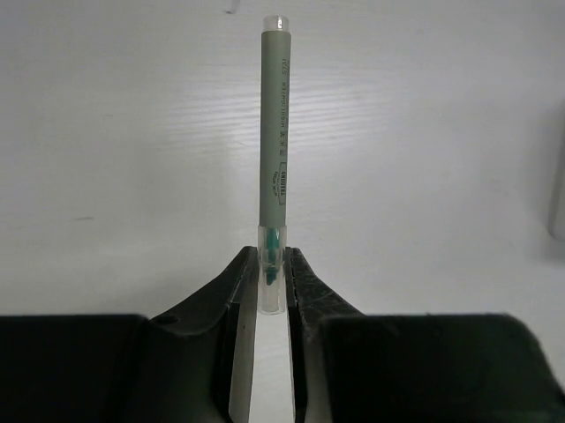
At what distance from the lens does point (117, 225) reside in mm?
210

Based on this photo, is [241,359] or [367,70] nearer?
[241,359]

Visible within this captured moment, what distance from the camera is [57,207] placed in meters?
0.200

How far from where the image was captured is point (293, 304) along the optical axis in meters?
0.084

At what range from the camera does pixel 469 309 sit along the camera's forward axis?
0.286 metres

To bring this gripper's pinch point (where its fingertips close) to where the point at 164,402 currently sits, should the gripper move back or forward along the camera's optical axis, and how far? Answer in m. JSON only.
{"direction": "back", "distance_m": 0.105}

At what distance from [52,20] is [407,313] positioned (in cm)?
30.5

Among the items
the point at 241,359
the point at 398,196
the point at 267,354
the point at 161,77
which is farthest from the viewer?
the point at 398,196

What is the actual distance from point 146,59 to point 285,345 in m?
0.209

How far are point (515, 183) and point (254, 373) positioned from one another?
0.263 meters

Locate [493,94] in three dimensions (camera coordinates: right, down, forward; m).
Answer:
(0.172, -0.101, 0.282)

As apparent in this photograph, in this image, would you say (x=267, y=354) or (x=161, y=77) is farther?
(x=267, y=354)

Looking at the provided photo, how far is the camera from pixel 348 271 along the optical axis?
25.4cm

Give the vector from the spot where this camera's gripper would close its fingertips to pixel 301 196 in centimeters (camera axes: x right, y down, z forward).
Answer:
(1.7, -3.0, 9.1)

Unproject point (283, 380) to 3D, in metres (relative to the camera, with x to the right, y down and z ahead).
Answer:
(-0.001, 0.116, 0.244)

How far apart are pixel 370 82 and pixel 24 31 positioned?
0.217 metres

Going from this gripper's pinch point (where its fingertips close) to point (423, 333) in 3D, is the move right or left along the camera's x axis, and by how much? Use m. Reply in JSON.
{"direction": "right", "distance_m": 0.019}

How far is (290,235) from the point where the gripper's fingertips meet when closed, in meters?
0.091

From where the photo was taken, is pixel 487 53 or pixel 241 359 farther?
pixel 487 53

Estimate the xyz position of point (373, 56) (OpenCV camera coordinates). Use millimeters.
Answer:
(65, -117, 252)

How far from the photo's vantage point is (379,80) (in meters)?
0.253

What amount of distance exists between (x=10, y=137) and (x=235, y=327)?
0.196 meters

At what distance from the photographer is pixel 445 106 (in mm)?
270

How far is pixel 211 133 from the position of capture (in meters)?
0.222

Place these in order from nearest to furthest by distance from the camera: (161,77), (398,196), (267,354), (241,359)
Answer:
(241,359) < (161,77) < (267,354) < (398,196)

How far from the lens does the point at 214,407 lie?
0.069 m

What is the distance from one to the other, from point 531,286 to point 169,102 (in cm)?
33.3
